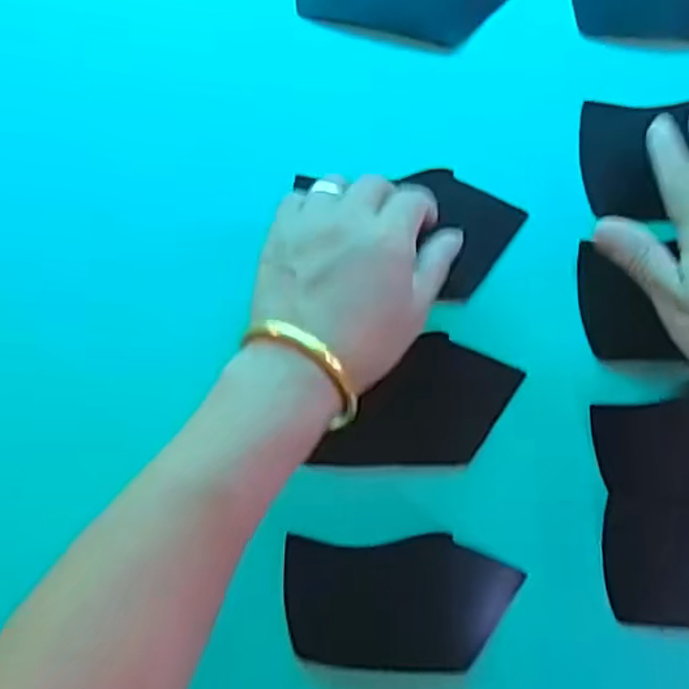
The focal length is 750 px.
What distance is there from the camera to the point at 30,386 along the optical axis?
0.563 metres

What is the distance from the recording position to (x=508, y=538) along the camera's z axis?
1.426 feet

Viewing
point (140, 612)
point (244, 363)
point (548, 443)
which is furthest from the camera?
point (548, 443)

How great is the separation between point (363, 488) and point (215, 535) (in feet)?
0.435

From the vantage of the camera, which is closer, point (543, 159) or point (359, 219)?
point (359, 219)

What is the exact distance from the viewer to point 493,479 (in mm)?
435

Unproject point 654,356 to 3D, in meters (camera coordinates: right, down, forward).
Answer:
(0.174, 0.007, 0.411)

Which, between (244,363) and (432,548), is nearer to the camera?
(244,363)

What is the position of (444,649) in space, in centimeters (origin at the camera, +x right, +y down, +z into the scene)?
(5.8, 17.1, 44.1)

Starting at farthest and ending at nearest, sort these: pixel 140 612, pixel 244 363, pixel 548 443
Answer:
1. pixel 548 443
2. pixel 244 363
3. pixel 140 612

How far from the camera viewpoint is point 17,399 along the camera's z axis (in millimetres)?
561

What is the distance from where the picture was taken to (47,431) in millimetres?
577

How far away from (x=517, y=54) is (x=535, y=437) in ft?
0.755

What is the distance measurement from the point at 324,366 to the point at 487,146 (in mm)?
197

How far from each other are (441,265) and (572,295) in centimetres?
9.7

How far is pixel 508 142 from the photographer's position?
17.44 inches

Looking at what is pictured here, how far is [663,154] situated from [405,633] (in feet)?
1.001

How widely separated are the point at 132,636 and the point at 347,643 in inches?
6.90

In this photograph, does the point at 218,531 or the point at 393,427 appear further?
the point at 393,427

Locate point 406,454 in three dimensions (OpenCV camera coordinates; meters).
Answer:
(0.036, 0.063, 0.438)

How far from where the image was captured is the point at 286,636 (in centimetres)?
44.7

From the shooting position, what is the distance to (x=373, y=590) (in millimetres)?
443

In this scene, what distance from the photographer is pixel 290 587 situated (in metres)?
0.449
